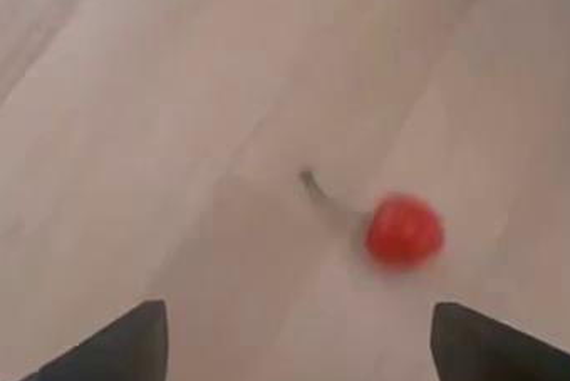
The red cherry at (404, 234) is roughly 2.4cm across.
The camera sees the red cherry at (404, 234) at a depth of 17.8cm.
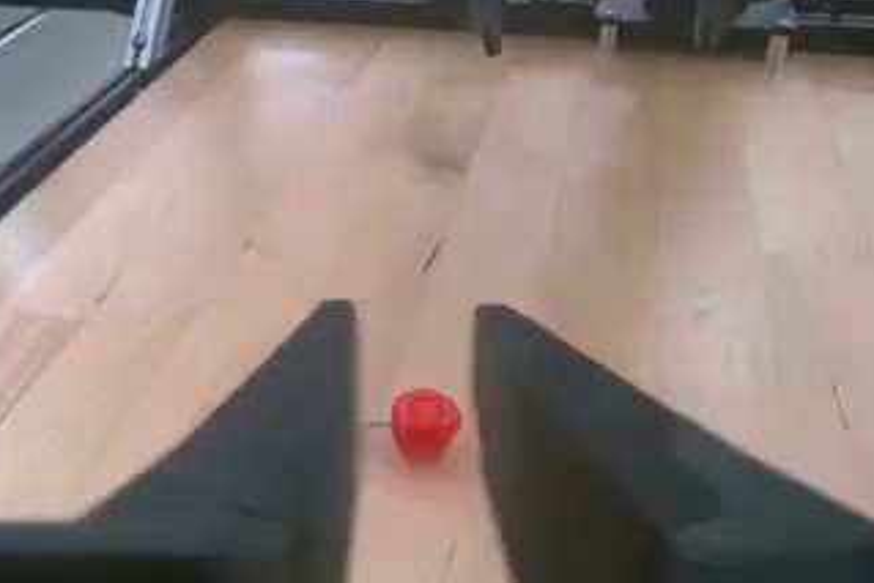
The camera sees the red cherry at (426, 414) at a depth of 30.8cm.
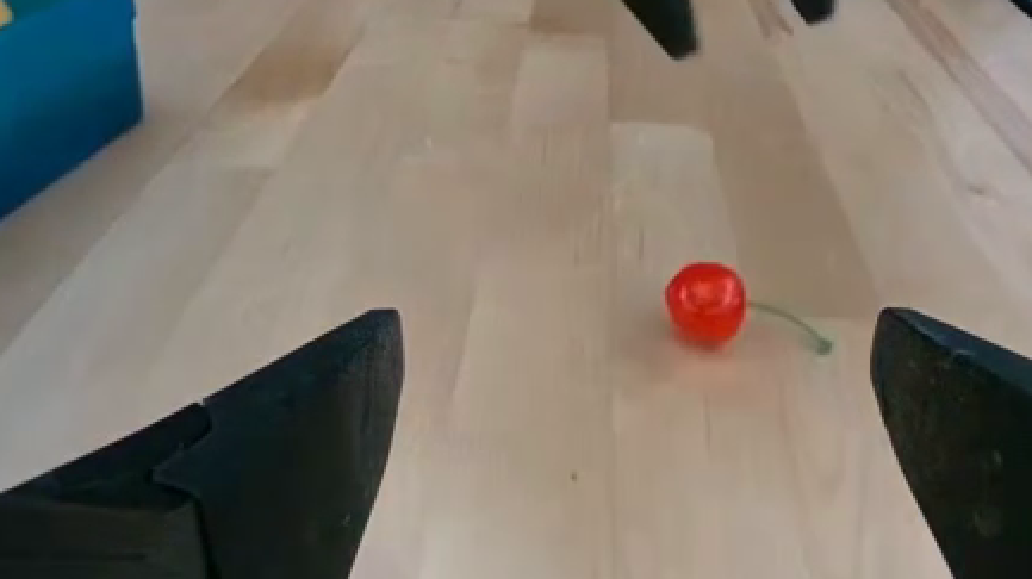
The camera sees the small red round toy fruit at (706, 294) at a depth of 23.8cm.
